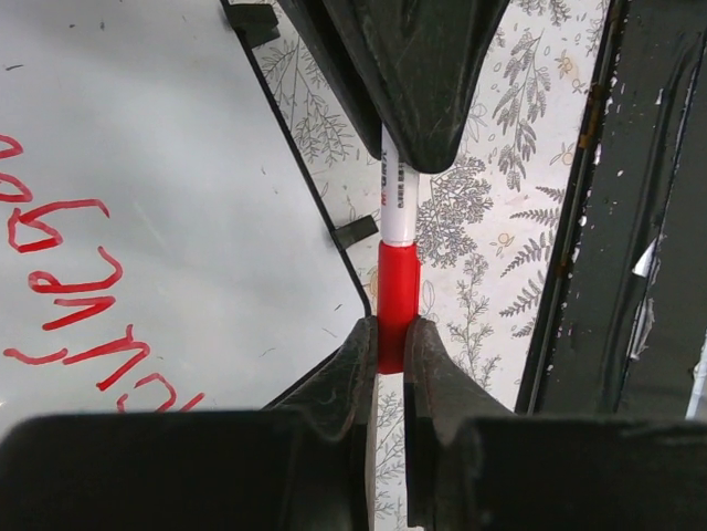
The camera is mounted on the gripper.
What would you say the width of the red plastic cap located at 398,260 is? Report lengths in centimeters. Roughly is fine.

roughly 1 centimeter

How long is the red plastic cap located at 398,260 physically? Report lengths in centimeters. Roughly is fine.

I'd say 4 centimeters.

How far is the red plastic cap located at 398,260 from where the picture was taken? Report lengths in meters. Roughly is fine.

Around 0.13 meters.

